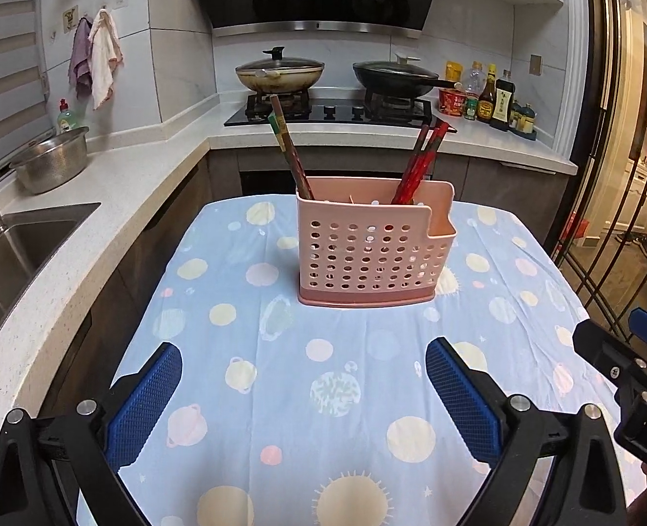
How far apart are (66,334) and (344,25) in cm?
132.6

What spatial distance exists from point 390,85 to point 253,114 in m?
0.479

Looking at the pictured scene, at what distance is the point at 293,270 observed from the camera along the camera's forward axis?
1.366 ft

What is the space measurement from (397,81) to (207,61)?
78.8 cm

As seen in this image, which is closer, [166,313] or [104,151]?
[166,313]

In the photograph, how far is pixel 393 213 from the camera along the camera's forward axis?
0.288 m

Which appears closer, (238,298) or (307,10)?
(238,298)

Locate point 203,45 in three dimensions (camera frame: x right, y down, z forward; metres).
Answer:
(-0.469, -0.882, 0.913)

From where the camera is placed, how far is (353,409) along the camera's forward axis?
27.0cm

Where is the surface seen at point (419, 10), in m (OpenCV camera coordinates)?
(0.408, -0.993, 0.836)

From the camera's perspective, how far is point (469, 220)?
1.763ft

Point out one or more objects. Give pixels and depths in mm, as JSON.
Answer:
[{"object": "tablecloth", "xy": [349, 450], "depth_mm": 237}, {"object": "pink holder", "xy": [369, 249], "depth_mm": 323}]

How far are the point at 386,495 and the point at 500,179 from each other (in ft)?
3.215

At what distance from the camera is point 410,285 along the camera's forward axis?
36.4 centimetres

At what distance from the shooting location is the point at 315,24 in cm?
94.0

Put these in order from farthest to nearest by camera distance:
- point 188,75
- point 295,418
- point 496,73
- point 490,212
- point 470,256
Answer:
point 496,73
point 188,75
point 490,212
point 470,256
point 295,418

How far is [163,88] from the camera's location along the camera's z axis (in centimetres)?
68.3

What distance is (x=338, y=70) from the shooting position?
3.695 ft
